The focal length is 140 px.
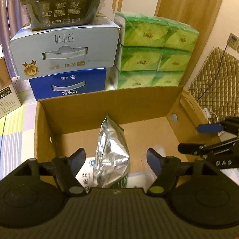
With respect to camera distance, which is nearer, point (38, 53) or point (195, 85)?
point (38, 53)

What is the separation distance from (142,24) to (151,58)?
0.116 metres

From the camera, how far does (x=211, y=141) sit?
25.1cm

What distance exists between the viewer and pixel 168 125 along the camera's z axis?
39.6 cm

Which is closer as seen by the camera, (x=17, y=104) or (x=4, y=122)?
(x=4, y=122)

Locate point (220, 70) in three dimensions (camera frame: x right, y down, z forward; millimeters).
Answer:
(628, -297, 636)

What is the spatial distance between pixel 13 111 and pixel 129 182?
15.66 inches

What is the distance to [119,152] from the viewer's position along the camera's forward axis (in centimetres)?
26.5

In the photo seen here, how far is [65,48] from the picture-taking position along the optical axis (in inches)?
11.09

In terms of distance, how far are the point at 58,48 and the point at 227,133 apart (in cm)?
105.1

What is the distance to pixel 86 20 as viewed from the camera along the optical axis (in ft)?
0.859

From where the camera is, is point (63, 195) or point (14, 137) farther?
point (14, 137)

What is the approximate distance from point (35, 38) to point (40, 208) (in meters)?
0.328

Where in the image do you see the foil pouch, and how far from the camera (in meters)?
(112,152), 0.263 meters

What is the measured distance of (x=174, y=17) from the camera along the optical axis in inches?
18.88

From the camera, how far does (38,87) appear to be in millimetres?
340

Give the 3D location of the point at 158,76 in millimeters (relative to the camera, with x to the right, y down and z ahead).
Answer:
(137, -147, 446)

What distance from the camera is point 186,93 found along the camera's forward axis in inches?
12.13
